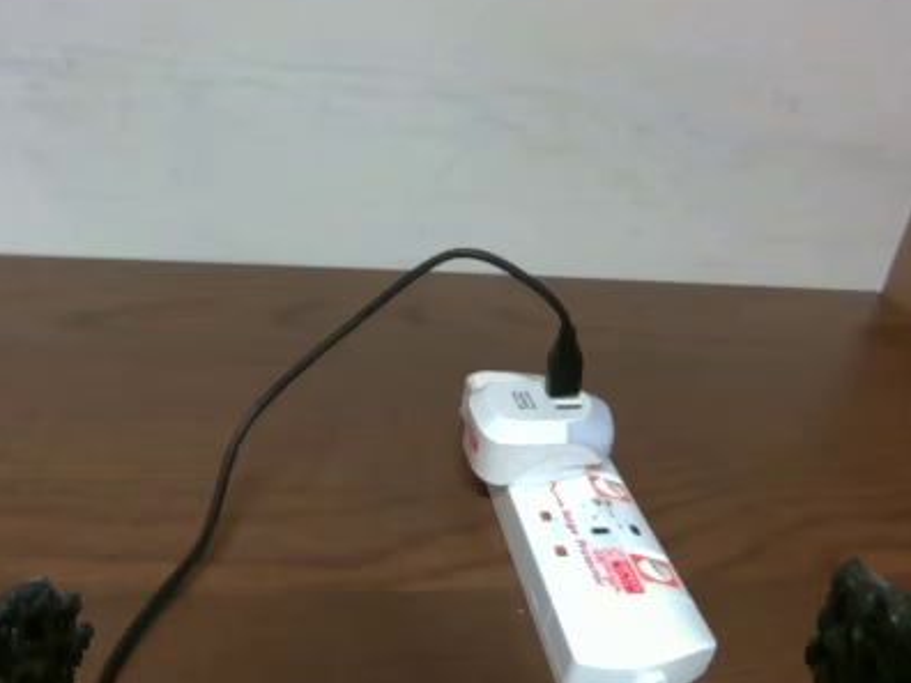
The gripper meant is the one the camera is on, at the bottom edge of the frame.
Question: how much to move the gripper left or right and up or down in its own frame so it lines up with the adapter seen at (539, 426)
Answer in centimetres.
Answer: 5.0 centimetres to the right and 9.5 centimetres down

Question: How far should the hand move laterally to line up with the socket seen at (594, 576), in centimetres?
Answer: 6.7 centimetres to the right

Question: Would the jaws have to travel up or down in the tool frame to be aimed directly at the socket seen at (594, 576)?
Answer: down

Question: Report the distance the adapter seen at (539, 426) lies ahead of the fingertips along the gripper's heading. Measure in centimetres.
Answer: approximately 23.5 centimetres

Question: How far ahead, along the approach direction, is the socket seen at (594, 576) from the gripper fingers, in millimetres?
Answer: approximately 170 millimetres

